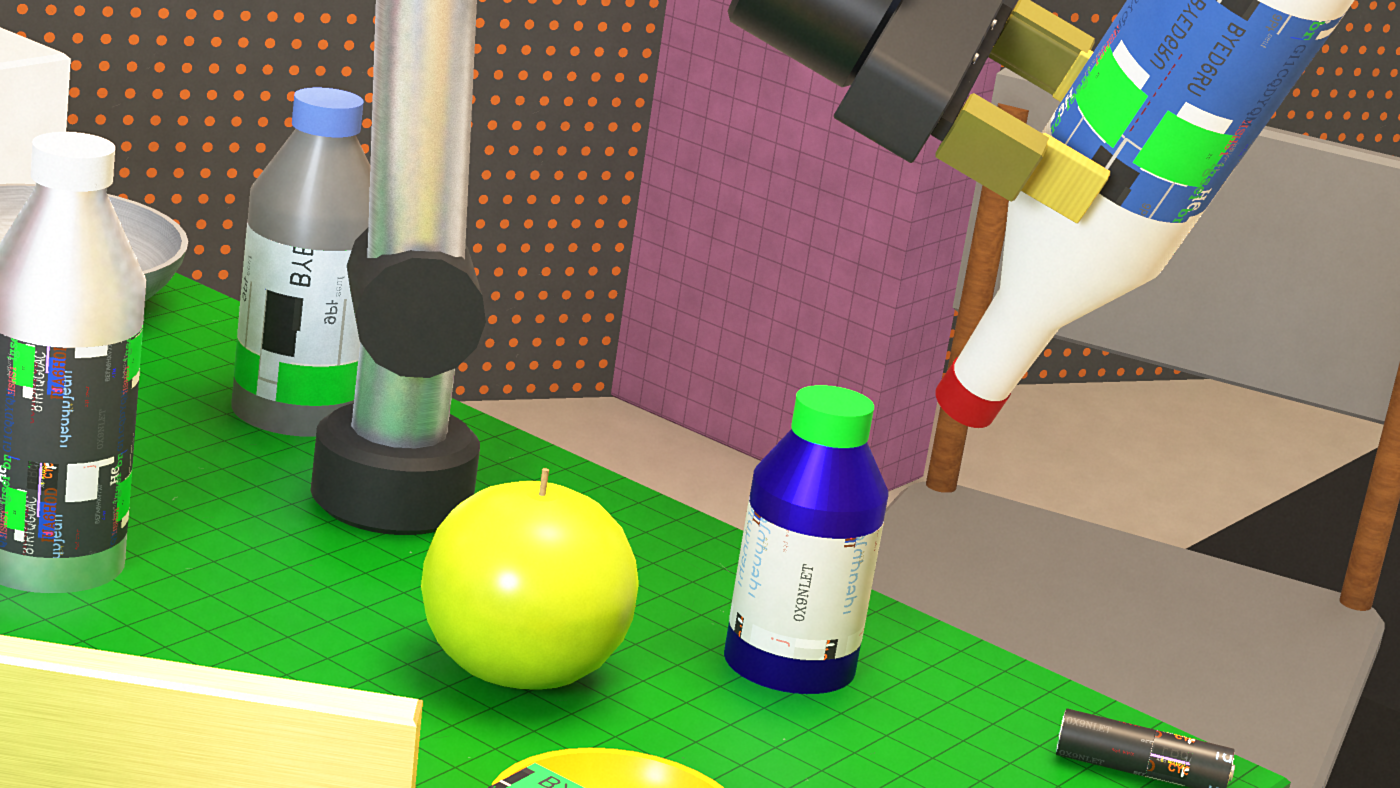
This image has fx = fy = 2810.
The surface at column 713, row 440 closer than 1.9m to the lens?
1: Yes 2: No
2
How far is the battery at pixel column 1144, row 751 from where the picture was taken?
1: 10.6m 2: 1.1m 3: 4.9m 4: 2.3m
2
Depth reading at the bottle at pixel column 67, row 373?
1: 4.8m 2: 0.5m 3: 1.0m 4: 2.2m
3
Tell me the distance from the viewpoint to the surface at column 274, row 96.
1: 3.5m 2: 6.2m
1
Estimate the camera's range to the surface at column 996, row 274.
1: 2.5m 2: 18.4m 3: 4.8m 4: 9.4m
1
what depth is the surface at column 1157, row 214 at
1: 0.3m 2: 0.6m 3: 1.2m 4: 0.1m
3
